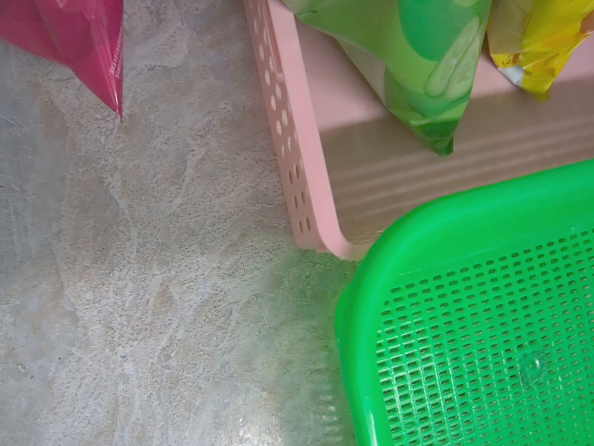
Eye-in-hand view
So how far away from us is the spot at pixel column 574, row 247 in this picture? 31.0 cm, roughly.
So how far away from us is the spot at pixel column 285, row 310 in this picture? 23.8 cm, roughly.
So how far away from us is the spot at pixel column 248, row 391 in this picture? 22.4 cm, roughly.
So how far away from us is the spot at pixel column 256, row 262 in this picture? 23.5 cm, roughly.
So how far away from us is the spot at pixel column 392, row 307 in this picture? 25.5 cm, roughly.
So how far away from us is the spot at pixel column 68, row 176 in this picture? 20.5 cm, roughly.
